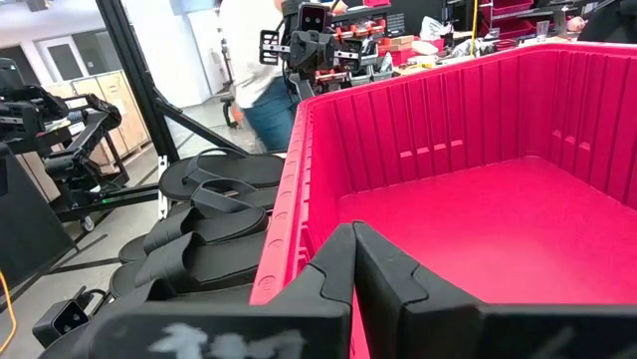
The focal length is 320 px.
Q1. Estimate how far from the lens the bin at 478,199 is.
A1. 42.9 cm

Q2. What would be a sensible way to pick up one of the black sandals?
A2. Grasp it by its strap.

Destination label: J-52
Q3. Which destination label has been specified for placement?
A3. J-52

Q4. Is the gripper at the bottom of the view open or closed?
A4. It appears closed.

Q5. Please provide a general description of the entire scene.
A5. The view shows a workshop or laboratory space with a large, empty pink bin on the right and several black sandals lying beside it on the left. Robotic equipment stands nearby, and a person is partly visible near a cluttered work area in the background.

